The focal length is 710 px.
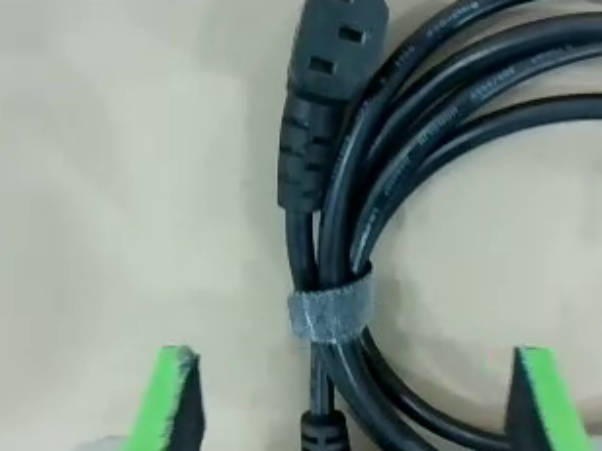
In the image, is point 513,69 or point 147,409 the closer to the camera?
point 147,409

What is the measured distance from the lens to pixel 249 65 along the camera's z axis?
6.68 inches

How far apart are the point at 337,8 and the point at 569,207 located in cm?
8.2

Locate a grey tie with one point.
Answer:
(333, 309)

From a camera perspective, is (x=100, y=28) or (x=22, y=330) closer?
(x=100, y=28)

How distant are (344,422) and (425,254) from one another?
52 millimetres

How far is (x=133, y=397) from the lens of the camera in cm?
21.2

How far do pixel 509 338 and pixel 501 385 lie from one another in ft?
0.052

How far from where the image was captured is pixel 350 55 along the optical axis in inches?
5.42

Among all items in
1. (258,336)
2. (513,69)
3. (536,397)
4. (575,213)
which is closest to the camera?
(536,397)

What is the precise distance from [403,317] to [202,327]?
2.25 inches

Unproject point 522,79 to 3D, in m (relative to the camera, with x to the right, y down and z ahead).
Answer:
(0.049, -0.033, 0.149)

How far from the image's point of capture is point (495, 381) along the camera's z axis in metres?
0.191

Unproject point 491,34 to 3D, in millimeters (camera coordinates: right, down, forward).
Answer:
(44, -45, 156)

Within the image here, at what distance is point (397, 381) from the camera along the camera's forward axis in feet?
0.619

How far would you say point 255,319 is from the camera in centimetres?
19.5

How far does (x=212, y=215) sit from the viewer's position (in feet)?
0.609

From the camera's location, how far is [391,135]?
0.510ft
